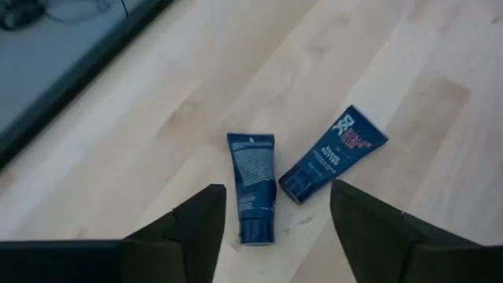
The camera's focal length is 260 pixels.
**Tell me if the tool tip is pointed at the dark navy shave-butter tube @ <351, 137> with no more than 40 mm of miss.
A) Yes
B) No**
B) No

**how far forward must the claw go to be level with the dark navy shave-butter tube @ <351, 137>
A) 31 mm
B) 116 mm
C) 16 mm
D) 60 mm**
B) 116 mm

